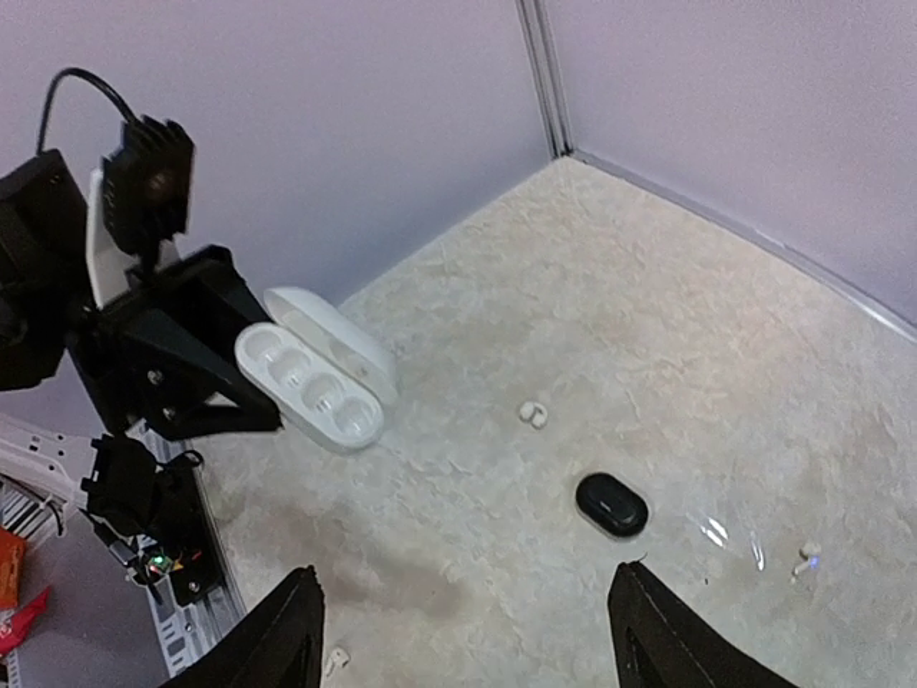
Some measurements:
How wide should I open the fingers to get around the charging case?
That'd be about 0.044 meters.
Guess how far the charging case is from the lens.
That's 0.172 meters.
